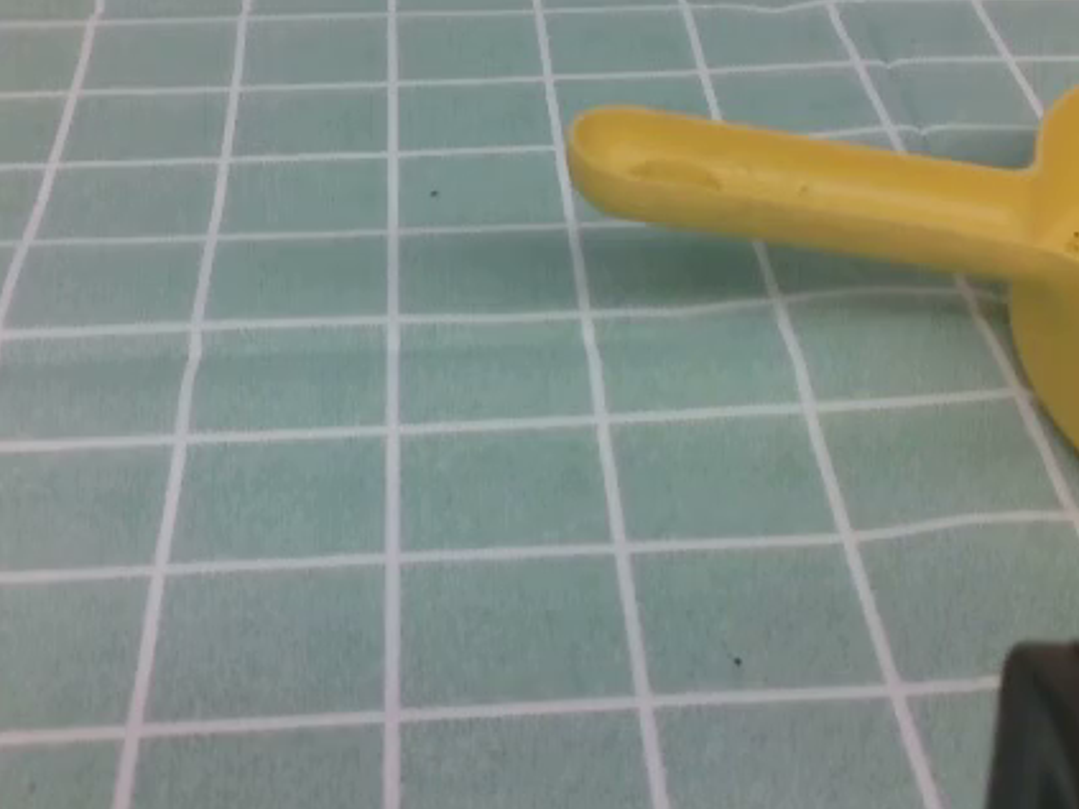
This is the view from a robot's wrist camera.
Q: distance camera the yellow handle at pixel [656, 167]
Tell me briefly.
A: In camera coordinates, the yellow handle at pixel [656, 167] has a depth of 343 mm.
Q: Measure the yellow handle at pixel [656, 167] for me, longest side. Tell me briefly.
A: A ruler laid along the yellow handle at pixel [656, 167] would read about 107 mm.
